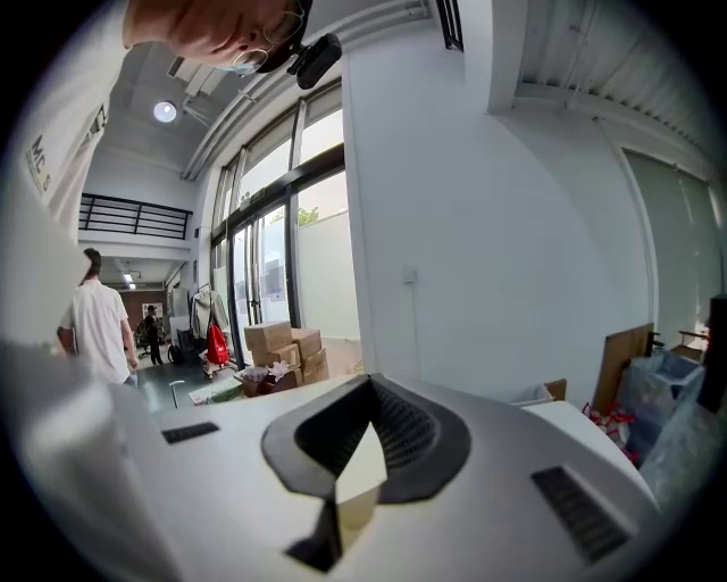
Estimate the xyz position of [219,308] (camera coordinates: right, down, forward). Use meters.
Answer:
(-2.529, 0.329, 2.373)

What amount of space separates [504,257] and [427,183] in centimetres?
66.2

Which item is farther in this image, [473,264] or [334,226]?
[334,226]

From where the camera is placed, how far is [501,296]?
2.737 ft

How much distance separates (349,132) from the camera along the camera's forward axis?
1213 mm

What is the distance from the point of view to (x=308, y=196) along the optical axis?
183.9 centimetres

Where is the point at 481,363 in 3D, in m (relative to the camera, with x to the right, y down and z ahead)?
(0.672, 0.443, 0.877)

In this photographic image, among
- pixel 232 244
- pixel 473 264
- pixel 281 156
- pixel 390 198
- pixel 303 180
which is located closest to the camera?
pixel 473 264

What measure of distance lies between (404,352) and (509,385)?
2.317 ft

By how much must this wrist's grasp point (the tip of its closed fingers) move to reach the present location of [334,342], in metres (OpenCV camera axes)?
(-0.344, 0.495, 1.590)

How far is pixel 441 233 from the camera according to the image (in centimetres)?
96.8

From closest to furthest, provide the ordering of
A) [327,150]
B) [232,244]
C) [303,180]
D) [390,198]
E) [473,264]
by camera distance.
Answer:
[473,264] < [390,198] < [327,150] < [303,180] < [232,244]

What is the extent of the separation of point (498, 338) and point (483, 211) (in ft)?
2.445

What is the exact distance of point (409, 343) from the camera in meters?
1.058

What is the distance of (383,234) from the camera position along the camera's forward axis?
111.8 cm

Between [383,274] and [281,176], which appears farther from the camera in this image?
[281,176]

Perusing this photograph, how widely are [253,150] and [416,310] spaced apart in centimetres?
423.3

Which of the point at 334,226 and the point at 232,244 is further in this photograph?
the point at 232,244

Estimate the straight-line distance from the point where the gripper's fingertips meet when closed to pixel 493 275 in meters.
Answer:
1.041

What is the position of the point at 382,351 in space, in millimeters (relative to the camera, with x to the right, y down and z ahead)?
(92, 427, 1131)

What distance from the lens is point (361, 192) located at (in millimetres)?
1178

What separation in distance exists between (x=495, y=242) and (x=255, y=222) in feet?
9.597

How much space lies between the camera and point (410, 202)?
1.038m

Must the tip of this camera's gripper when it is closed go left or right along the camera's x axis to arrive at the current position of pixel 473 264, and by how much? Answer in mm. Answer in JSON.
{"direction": "right", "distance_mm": 608}

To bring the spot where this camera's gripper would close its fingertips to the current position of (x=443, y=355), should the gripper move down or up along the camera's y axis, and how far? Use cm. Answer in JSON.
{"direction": "down", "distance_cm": 35.2}

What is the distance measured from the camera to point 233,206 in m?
2.591

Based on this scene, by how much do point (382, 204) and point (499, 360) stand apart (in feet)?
4.113
